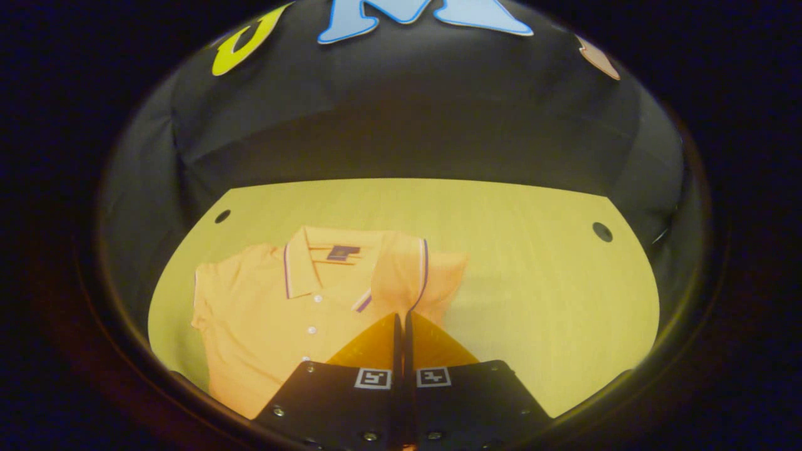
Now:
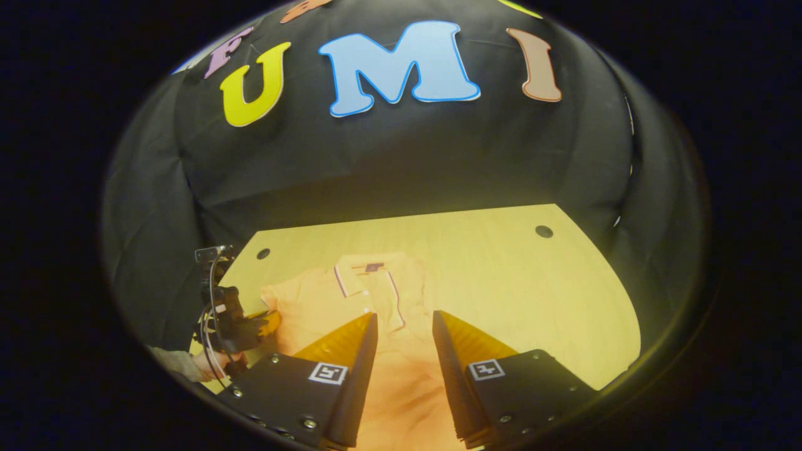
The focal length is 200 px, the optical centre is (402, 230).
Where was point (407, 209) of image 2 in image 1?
[414, 170]
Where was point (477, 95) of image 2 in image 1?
[528, 33]
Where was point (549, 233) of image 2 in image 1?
[607, 234]
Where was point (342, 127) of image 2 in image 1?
[330, 53]
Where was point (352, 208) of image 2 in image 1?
[337, 163]
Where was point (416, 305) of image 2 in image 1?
hidden
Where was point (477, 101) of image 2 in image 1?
[526, 38]
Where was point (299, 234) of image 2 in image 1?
[270, 195]
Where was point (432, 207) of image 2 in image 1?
[450, 171]
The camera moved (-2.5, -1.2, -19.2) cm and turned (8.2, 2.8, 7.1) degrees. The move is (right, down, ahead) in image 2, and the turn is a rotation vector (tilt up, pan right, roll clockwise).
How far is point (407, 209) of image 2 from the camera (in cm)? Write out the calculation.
Same point in image 1: (414, 170)
Lens distortion: too large to triangulate
Depth ≈ 61.1 cm
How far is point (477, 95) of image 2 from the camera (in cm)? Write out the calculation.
Same point in image 1: (528, 33)
Lens distortion: too large to triangulate
Depth ≈ 34.1 cm
